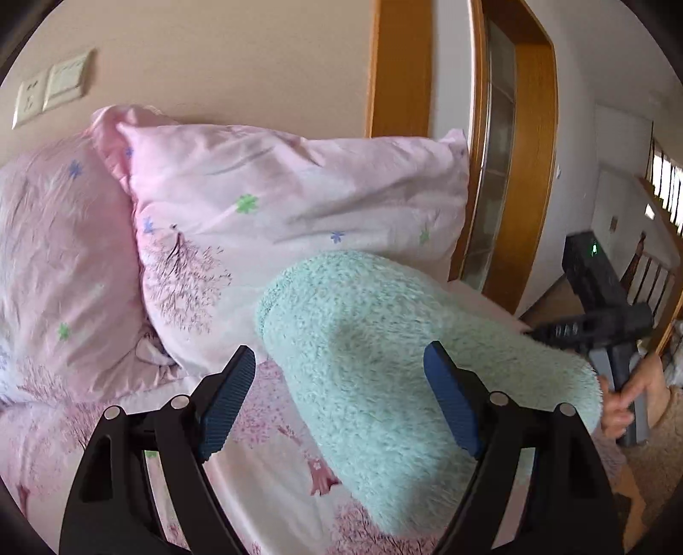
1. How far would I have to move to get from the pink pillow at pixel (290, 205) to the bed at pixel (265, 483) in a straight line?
27.4 cm.
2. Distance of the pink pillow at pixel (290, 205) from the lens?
25.1 cm.
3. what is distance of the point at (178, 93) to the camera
25.0 cm.
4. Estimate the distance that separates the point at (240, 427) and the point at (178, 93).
44.9 cm.
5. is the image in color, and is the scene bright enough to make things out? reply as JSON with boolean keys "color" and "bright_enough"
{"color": true, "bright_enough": true}
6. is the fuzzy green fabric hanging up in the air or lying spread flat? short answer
held up in the air
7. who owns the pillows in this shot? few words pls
can't tell from the photo
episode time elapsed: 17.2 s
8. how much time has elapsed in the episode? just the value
17.2 s
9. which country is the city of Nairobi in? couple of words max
Kenya
